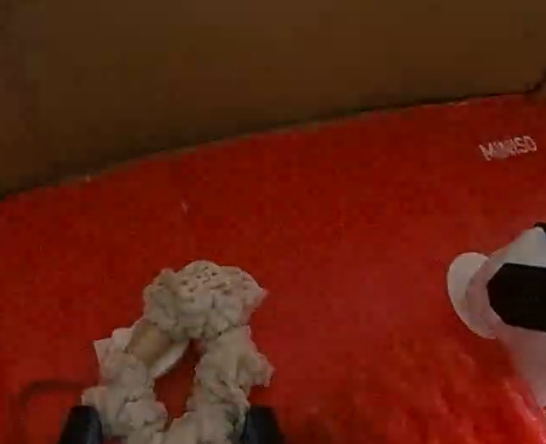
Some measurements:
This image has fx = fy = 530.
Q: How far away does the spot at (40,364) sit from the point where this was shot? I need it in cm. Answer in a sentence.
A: The spot at (40,364) is at a depth of 12.8 centimetres.
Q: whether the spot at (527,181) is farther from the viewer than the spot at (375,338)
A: Yes.
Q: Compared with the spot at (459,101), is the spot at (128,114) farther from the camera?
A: No.
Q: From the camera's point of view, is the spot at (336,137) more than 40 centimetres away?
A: No.
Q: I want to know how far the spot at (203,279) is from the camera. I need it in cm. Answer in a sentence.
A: The camera is separated from the spot at (203,279) by 12.7 centimetres.
